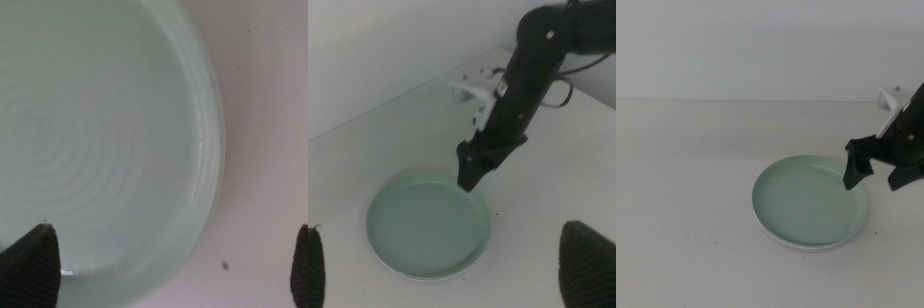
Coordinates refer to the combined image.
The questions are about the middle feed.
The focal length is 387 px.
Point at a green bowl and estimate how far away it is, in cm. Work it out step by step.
Position in the image: (427, 224)
Opposite edges: (379, 192), (475, 259)
Size in pixels = √((475 - 379)² + (259 - 192)²) = 117 px
Real size ≈ 19.3 cm
Depth = focal length · real size / size in pixels = 387 · 19.3 / 117 = 63.8 cm
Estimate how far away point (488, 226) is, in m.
0.60
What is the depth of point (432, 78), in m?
0.88
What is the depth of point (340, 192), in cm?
66.5
